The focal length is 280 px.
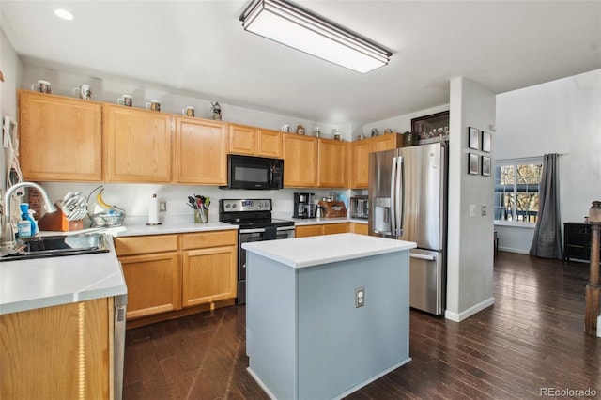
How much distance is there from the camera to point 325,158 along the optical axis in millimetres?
4367

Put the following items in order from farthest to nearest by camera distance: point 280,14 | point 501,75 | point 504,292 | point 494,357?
point 504,292
point 501,75
point 494,357
point 280,14

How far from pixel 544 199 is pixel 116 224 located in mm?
7468

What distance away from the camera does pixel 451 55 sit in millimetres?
2387

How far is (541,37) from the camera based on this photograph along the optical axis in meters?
2.09

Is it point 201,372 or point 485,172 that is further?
point 485,172

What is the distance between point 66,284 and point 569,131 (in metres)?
7.85

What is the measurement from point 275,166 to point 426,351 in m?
2.67

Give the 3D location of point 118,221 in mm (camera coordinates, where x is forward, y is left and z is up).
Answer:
(2857, 1848, -215)

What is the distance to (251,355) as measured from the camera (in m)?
1.98

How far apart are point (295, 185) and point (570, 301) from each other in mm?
3661

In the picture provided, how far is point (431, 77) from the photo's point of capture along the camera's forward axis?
2832mm

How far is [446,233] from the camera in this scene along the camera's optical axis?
2.95m

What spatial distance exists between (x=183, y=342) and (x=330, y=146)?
10.6ft

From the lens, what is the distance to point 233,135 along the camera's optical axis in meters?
3.48

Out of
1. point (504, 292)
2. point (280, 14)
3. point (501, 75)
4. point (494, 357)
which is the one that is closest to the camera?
point (280, 14)

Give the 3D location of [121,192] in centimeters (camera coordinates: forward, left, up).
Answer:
(308, 196, 8)

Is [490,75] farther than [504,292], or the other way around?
[504,292]

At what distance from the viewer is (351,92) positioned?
329 centimetres

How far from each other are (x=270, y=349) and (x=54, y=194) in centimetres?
265

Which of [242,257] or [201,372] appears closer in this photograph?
[201,372]

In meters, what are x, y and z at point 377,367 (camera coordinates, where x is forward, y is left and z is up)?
(1.93, -0.53, -1.15)

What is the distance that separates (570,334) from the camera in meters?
2.54
